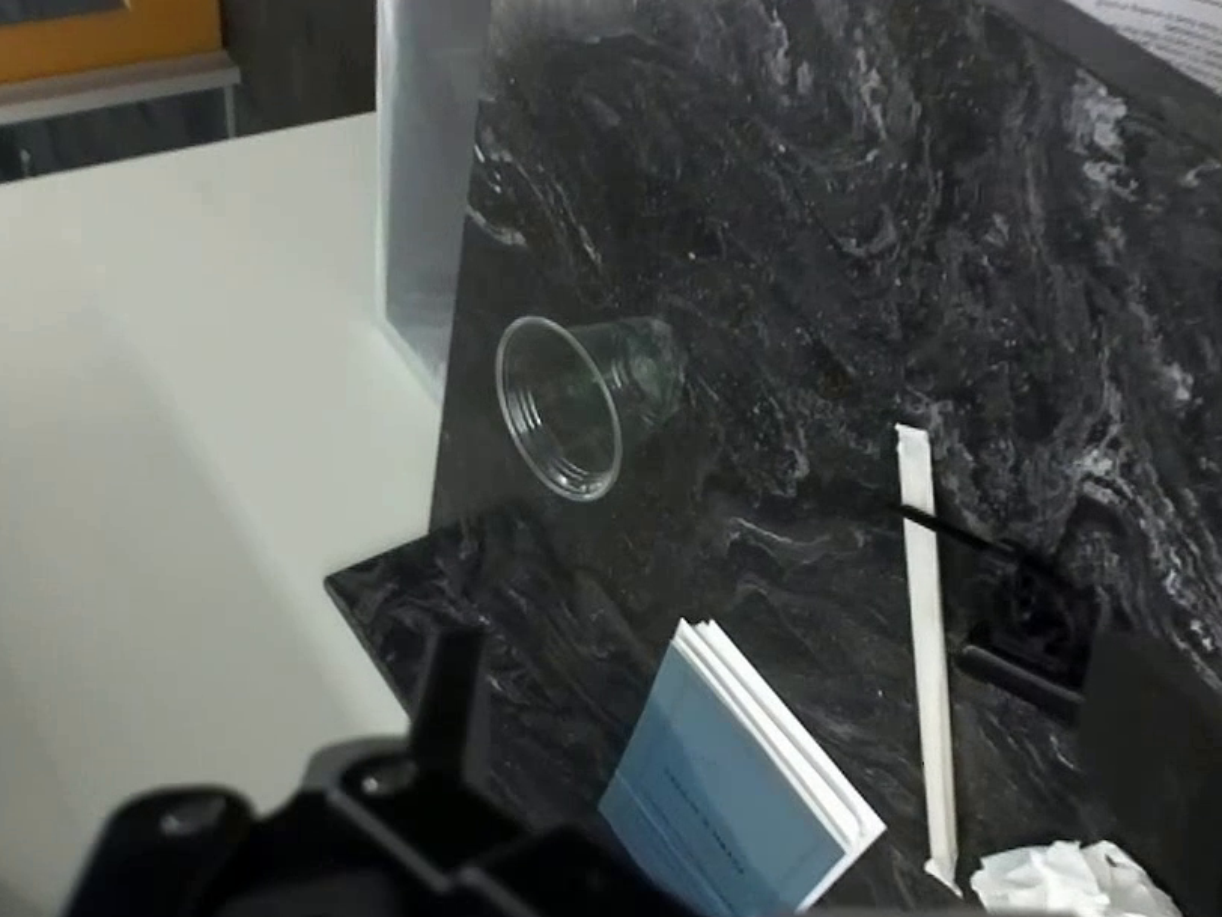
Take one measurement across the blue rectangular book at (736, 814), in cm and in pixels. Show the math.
Physical size ≈ 16.1 cm
Opposite edges: (646, 706), (810, 903)
Size in the image = √((810 - 646)² + (903 - 706)²) = 256 px
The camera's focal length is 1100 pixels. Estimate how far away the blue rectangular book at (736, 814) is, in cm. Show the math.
Distance from the camera = focal length · physical size / size in the image = 1100 · 16.1 / 256 = 69.2 cm
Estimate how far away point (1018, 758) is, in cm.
51.2
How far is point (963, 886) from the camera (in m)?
0.574
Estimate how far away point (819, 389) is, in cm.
53.1
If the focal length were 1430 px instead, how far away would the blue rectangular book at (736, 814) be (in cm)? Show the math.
Distance from the camera = focal length · physical size / size in the image = 1430 · 16.1 / 256 = 89.9 cm
